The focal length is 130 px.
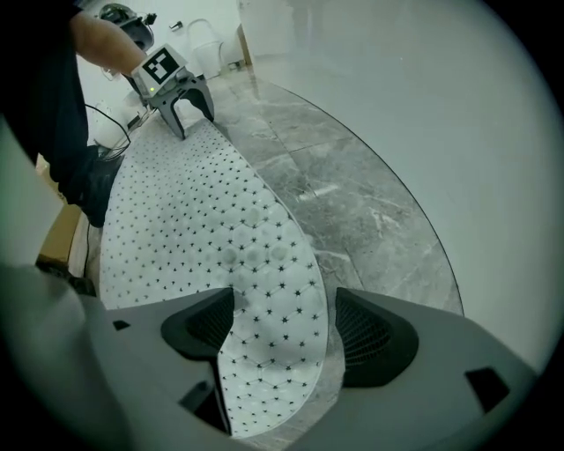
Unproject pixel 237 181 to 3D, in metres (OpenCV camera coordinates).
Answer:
(-0.053, -0.053, 0.162)

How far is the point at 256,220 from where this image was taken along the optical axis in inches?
5.34

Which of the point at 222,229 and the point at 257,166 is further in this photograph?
the point at 257,166

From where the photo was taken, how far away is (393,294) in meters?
0.09

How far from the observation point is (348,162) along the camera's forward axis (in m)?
0.15

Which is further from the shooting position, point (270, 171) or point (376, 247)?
point (270, 171)

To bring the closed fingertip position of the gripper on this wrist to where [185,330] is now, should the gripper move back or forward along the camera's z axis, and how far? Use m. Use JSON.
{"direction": "back", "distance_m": 0.066}

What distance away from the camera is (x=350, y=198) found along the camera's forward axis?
0.13 m

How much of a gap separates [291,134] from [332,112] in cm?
10.0

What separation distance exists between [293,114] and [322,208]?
21.6 cm

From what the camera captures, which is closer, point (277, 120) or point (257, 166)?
point (257, 166)

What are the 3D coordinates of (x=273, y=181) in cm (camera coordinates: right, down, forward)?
(-0.6, -4.9, 15.5)

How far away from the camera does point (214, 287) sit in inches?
4.43

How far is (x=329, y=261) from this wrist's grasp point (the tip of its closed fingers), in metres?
0.06

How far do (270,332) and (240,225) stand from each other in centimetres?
10.5

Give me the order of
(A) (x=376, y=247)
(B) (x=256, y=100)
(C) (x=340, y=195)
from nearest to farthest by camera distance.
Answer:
(A) (x=376, y=247)
(C) (x=340, y=195)
(B) (x=256, y=100)

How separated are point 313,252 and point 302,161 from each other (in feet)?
0.38

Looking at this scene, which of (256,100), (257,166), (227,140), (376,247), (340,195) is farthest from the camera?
(256,100)

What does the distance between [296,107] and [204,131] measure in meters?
0.21

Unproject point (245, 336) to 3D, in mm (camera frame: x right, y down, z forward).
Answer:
(-29, 98, 93)

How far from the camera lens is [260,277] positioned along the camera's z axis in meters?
0.11

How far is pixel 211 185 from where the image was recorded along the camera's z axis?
0.543 ft

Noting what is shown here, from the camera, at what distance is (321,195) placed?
0.14 m

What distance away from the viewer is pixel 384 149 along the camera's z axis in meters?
0.14

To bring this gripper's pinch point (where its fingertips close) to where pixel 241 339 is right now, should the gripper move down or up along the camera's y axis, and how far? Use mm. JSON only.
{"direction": "down", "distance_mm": 49}

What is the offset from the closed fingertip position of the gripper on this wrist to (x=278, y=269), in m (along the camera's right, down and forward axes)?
(0.006, -0.012, 0.007)
